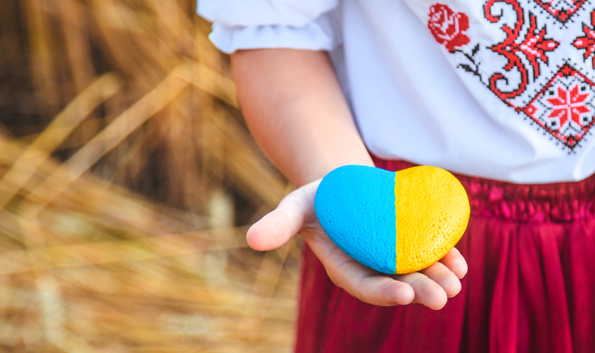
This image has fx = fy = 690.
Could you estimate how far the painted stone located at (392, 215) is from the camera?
About 0.372 m.
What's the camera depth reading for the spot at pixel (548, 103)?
About 0.374 m.
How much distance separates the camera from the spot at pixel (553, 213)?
About 0.386 m.
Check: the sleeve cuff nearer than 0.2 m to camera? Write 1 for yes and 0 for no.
0
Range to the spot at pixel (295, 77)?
About 0.430 m.
